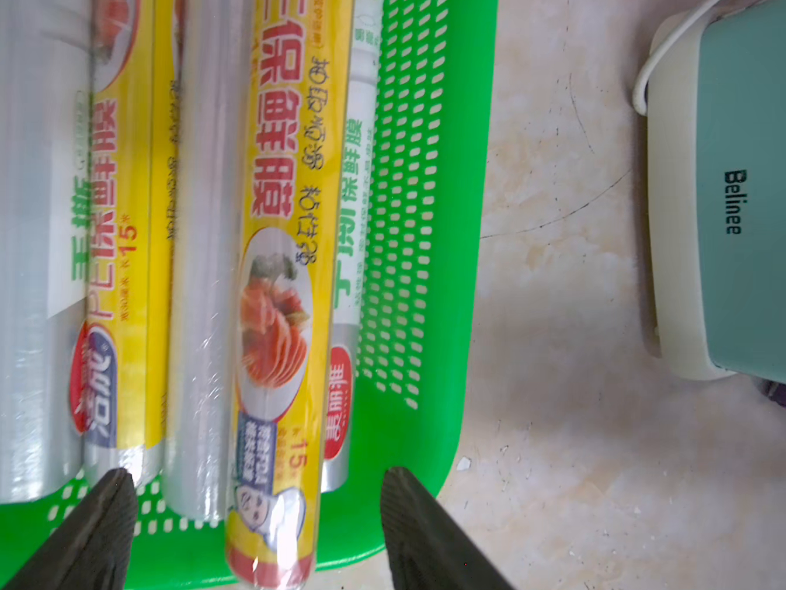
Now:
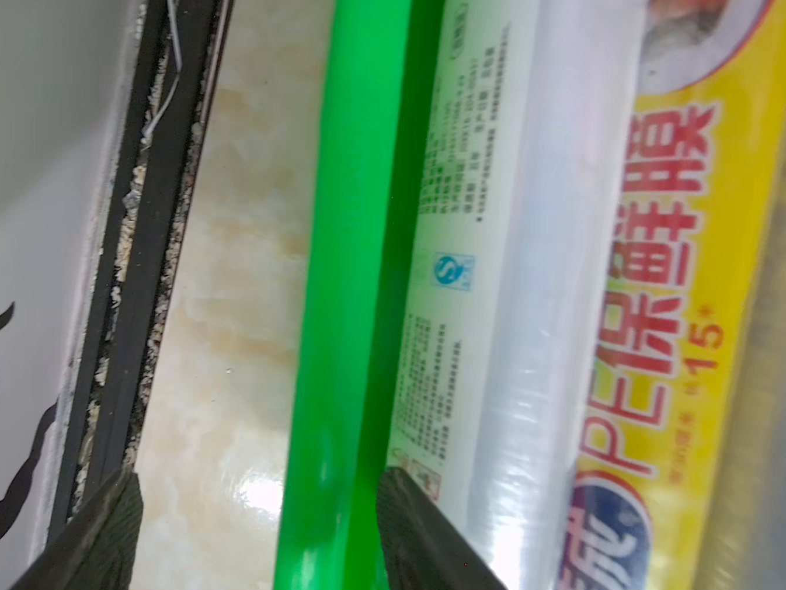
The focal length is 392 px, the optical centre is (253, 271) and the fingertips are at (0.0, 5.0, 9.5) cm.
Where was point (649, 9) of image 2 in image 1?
[91, 40]
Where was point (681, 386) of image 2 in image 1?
[119, 263]
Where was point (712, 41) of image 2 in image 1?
[111, 63]
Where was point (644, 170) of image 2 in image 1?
[95, 138]
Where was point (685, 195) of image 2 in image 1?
[110, 152]
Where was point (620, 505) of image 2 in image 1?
[101, 339]
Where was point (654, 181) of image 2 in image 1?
[98, 144]
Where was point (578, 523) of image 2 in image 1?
[88, 358]
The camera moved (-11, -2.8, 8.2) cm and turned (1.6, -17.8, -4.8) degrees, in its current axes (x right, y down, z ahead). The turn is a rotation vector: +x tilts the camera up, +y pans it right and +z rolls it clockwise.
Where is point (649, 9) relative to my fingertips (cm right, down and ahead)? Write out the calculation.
In image 1: (91, 40)
Lens distortion: small
With the camera's turn undone = (91, 40) rotated by (-1.6, 17.8, 4.8) degrees = (240, 62)
Parallax in x = 240 − 649 = -409 px
Pixels from centre = 240 − 253 = -13 px
Depth = (focal length × move right − pixels from centre × move ahead) / parallax = (392 × (-11) − (-13) × 8.2) / (-409) = (-4312 − (-106.6)) / (-409) = -4205.4 / (-409) = 10.3 cm
Right of the camera ≈ 10.5 cm
Down from the camera ≈ -6.5 cm
From the fingertips = (right, down, depth) − fingertips = (10.5, -6.5, 10.3) − (0.0, 5.0, 9.5) = (10.5, -11.5, 0.8) cm
Between the fingers? no
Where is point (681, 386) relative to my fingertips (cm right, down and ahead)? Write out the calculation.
In image 1: (119, 263)
Lens distortion: small
With the camera's turn undone = (119, 263) rotated by (-1.6, 17.8, 4.8) degrees = (246, 269)
Parallax in x = 246 − 681 = -435 px
Pixels from centre = 246 − 253 = -7 px
Depth = (focal length × move right − pixels from centre × move ahead) / parallax = (392 × (-11) − (-7) × 8.2) / (-435) = (-4312 − (-57.4)) / (-435) = -4254.6 / (-435) = 9.8 cm
Right of the camera ≈ 10.7 cm
Down from the camera ≈ 2.7 cm
From the fingertips = (right, down, depth) − fingertips = (10.7, 2.7, 9.8) − (0.0, 5.0, 9.5) = (10.7, -2.3, 0.3) cm
Between the fingers? no
